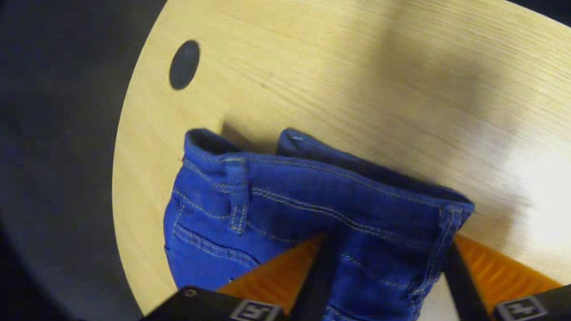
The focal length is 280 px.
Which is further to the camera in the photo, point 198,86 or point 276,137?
point 198,86

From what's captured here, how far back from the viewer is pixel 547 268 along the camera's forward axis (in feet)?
0.29

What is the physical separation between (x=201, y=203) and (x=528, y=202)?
0.19 metres

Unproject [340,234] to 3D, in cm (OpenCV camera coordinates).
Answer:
(2.6, 4.4, 13.9)

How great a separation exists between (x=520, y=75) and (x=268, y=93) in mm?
155

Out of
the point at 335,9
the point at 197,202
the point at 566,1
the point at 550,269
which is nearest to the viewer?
the point at 550,269

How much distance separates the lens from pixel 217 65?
21.5 centimetres

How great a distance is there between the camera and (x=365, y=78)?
142 mm

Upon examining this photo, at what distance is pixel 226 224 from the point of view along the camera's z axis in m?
0.17

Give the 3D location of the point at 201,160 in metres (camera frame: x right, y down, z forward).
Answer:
(-0.052, 0.001, 0.164)

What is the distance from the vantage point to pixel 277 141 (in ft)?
0.58

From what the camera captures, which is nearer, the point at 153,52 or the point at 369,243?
the point at 369,243

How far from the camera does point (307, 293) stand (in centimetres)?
9.1

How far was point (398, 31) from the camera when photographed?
12.8 cm

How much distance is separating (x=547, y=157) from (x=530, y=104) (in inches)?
1.30

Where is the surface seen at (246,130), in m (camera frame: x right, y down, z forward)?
(-0.028, -0.023, 0.196)

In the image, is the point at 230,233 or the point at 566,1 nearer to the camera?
the point at 230,233

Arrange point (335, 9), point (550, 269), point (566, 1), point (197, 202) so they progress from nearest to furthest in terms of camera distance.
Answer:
1. point (550, 269)
2. point (335, 9)
3. point (197, 202)
4. point (566, 1)

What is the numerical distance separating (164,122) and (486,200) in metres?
0.28

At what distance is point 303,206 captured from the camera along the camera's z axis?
14.7cm

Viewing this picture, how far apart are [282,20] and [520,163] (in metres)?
0.18

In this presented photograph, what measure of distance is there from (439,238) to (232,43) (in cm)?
21.1

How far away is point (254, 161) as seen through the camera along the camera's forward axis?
0.15 m
